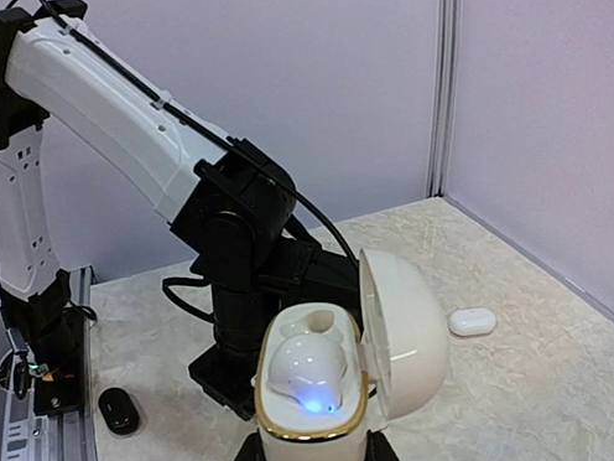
(1) depth of the surface at [208, 363]
Solution: Approx. 36.3 centimetres
(2) From the camera's point of view, which is nearer: the surface at [328, 210] or the surface at [516, 112]?
Solution: The surface at [516, 112]
(3) What distance separates the surface at [520, 92] from the surface at [240, 228]?
Solution: Approx. 59.9 centimetres
(4) Could you tell me how far apart the surface at [66, 98] and the surface at [208, 363] really are?
Solution: Approx. 25.2 centimetres
(5) So how far away from us is the surface at [204, 47] in this picture?
Solution: Approx. 59.7 centimetres
(6) distance from camera to the surface at [240, 228]?
Solution: Approx. 26.3 centimetres
